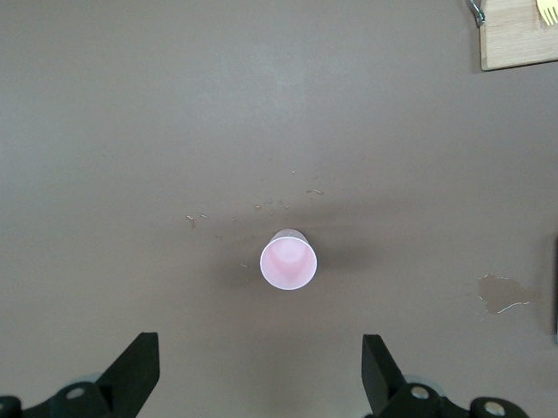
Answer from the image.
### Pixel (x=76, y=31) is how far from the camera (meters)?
Approximately 0.492 m

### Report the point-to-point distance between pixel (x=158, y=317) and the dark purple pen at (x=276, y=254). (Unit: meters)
Can't see any dark purple pen

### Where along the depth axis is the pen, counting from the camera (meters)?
Not in the image

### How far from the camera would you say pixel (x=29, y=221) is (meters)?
Approximately 0.547 m

